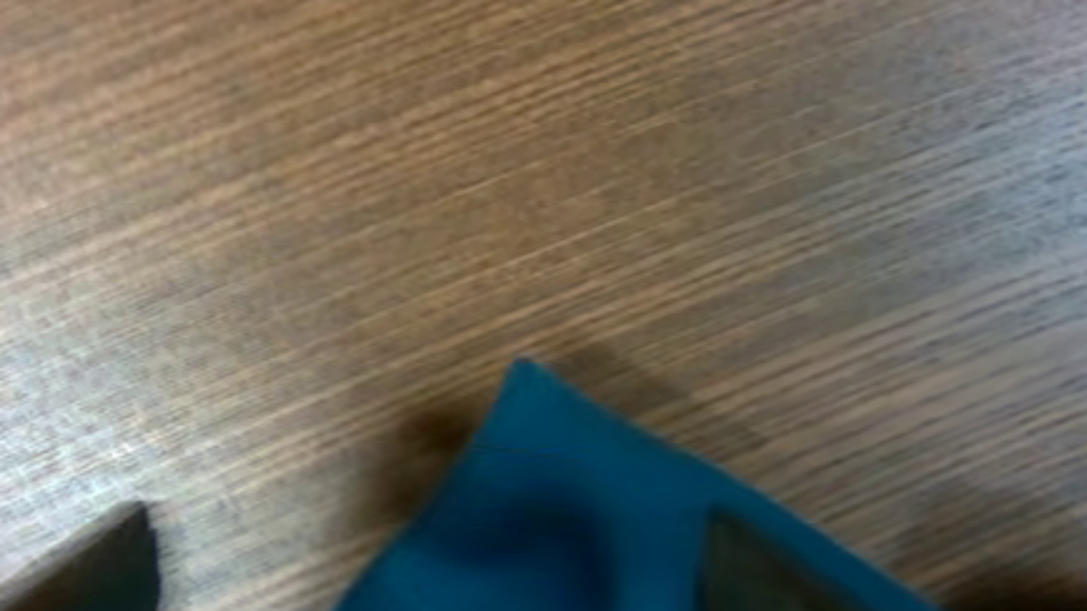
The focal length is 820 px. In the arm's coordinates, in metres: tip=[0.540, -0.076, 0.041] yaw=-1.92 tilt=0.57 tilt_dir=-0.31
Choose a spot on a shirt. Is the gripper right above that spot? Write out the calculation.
Shirt: at (537, 529)
Going straight down, the gripper lands at: (435, 479)
Offset right in the picture ≈ 0.016 m
Offset up in the picture ≈ -0.007 m
Picture right, in the arm's axes = (cos(yaw), sin(yaw)) = (cos(-1.92), sin(-1.92)) = (-0.342, -0.940)
Picture up, in the arm's axes = (-sin(yaw), cos(yaw)) = (0.940, -0.342)
Move = offset right × picture right + offset up × picture up = 0.016 × (-0.342, -0.940) + (-0.007) × (0.940, -0.342) = (-0.012, -0.013) m
New position = tip + move = (0.540, -0.076) + (-0.012, -0.013) = (0.528, -0.089) m
Distance to move = √((-0.012)² + (-0.013)²) = 0.018 m
Lined up (within 0.02 m)? 0.018 < 0.02, so yes
